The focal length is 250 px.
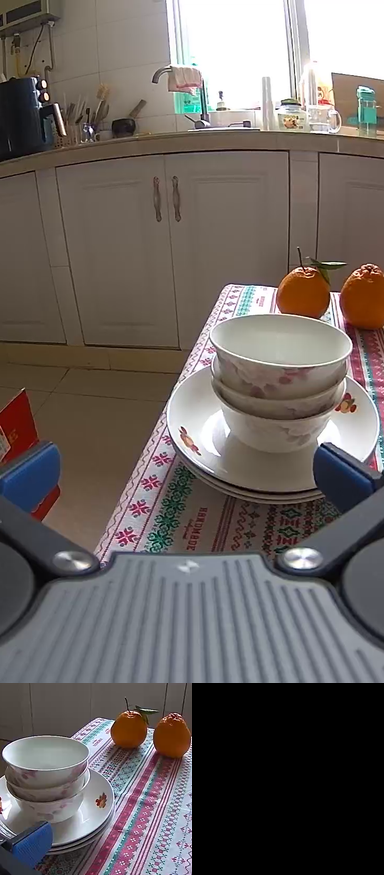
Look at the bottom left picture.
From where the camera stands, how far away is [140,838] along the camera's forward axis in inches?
13.40

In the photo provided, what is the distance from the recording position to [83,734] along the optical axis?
1.970 feet

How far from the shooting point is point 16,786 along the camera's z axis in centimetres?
28.3

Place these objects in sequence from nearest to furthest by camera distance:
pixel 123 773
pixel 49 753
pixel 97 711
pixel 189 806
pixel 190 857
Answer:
pixel 190 857
pixel 49 753
pixel 189 806
pixel 123 773
pixel 97 711

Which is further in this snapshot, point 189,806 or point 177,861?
point 189,806

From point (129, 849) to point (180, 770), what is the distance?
0.225m

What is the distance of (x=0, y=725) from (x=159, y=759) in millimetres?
1304

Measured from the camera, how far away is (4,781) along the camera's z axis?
374 mm

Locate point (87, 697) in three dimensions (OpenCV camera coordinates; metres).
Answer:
(-0.051, -0.406, 1.231)

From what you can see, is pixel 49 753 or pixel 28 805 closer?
pixel 28 805

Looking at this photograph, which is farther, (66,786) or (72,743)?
(72,743)

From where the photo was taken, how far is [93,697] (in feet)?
4.007

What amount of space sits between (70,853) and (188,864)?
0.151m

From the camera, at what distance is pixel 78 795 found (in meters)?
0.302

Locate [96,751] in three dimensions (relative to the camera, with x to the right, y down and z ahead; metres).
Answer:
(0.001, -0.059, 0.540)

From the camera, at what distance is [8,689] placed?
4.503 ft

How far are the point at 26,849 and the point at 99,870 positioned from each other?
20.3cm

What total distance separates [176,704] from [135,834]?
907 mm

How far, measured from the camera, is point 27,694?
134.4 cm

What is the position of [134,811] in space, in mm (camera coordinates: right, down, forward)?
(58, 50, 384)

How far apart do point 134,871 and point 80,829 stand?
8.6 cm

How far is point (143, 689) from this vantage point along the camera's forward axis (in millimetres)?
1108

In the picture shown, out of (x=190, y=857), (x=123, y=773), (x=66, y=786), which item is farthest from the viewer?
(x=123, y=773)
